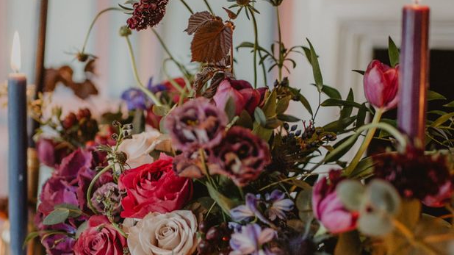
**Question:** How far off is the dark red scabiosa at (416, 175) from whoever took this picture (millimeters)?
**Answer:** 729

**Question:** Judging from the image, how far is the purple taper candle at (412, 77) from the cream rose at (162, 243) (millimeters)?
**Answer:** 256

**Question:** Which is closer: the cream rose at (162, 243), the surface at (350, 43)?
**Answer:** cream rose at (162, 243)

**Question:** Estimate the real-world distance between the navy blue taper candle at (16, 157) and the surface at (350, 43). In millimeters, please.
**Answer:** 429

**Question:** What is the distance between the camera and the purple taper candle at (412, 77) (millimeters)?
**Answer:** 757

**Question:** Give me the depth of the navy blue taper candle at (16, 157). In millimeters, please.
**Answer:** 1044

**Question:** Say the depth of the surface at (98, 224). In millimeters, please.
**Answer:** 910

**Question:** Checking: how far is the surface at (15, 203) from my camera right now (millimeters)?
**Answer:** 1056

